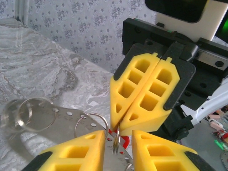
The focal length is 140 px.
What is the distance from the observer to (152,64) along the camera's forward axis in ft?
0.354

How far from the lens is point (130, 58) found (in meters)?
0.113

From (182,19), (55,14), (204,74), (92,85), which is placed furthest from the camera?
(55,14)

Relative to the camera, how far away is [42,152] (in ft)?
0.212

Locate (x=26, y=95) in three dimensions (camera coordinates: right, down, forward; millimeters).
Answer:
(-245, 25, 380)

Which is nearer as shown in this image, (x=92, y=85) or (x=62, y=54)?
(x=92, y=85)

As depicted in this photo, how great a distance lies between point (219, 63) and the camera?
11.5 cm

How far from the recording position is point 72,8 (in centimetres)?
62.9

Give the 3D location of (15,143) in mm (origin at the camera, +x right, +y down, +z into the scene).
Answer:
(-209, 121, 288)

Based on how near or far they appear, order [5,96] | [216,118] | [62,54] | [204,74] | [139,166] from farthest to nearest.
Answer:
[216,118] → [62,54] → [5,96] → [204,74] → [139,166]

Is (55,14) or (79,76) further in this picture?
(55,14)

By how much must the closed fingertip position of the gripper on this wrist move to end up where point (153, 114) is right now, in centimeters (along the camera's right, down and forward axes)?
(2.5, -1.5, 0.3)

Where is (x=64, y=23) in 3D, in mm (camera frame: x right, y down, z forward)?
(-248, -301, 672)

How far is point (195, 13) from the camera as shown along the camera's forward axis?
91mm

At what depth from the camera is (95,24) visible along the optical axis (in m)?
0.644

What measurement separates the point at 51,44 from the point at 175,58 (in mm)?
625

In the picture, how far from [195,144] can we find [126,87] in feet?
1.904

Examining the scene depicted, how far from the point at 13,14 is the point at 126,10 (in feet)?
1.775

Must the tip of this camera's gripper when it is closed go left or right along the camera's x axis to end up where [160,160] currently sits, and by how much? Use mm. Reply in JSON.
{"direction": "right", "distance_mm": 17}

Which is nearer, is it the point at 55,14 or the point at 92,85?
the point at 92,85

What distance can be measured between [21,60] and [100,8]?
0.380m

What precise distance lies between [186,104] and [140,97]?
0.256 feet

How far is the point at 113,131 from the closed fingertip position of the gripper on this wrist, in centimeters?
1.1

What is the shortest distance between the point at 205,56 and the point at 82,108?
0.374 metres

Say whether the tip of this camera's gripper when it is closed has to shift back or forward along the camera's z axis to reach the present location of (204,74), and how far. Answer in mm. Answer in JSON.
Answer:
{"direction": "forward", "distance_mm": 34}

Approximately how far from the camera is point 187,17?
95mm

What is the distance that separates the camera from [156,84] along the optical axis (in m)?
0.104
